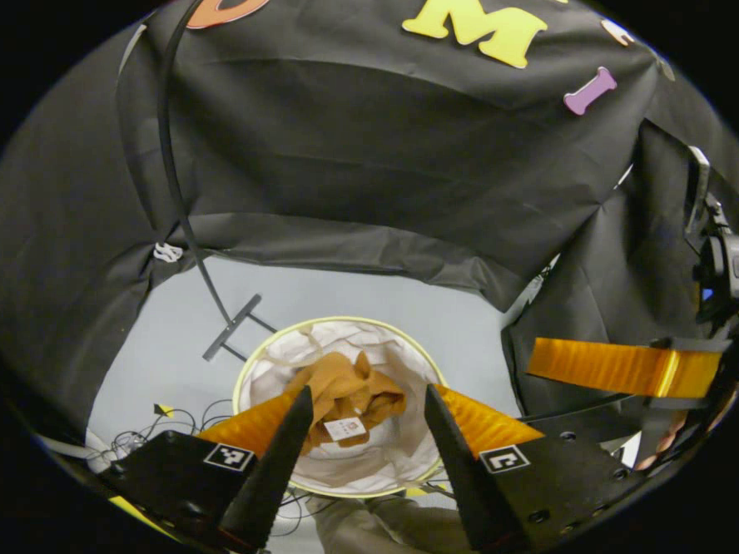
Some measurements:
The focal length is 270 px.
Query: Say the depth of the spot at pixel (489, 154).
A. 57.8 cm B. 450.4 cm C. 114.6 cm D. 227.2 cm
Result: A
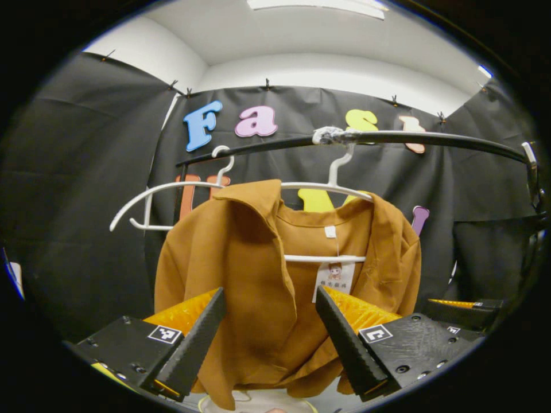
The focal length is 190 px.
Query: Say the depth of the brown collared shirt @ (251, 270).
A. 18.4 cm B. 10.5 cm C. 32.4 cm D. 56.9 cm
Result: A
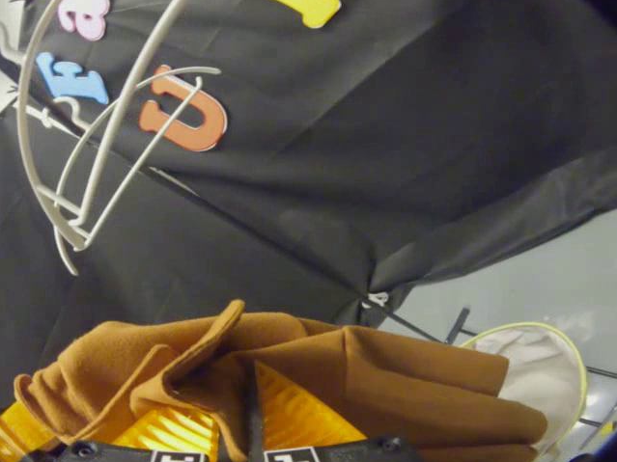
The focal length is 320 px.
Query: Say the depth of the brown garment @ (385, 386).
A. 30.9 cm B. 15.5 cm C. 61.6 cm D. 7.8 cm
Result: B
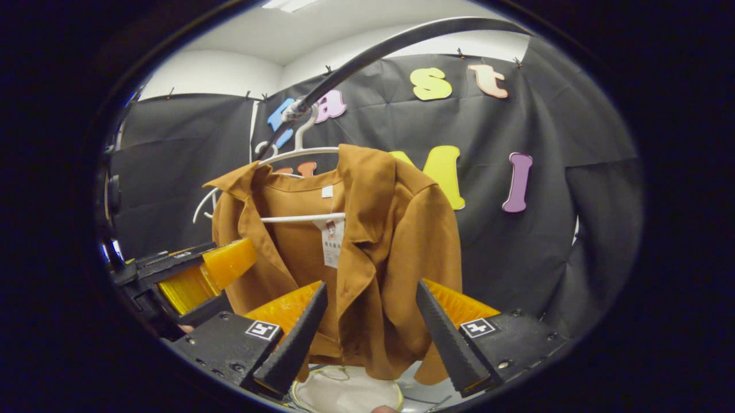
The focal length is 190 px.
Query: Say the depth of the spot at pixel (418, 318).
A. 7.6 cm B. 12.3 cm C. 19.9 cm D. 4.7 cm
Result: C
